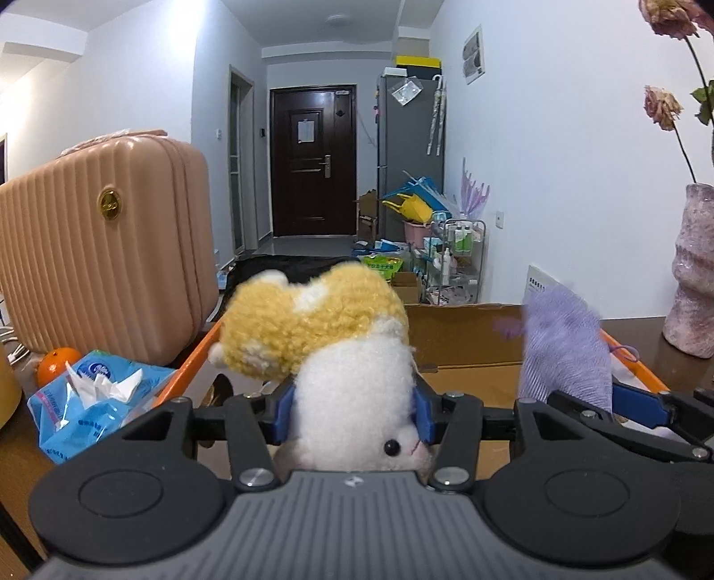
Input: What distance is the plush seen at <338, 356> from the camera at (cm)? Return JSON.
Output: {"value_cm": 12.3}
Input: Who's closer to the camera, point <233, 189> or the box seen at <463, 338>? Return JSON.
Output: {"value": "box seen at <463, 338>"}
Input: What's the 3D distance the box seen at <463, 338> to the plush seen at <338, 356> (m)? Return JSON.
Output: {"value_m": 0.217}
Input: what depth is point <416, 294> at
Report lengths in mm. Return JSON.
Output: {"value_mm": 2014}
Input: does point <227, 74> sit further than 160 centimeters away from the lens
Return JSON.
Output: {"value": true}
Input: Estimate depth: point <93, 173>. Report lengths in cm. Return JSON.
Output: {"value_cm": 21.1}
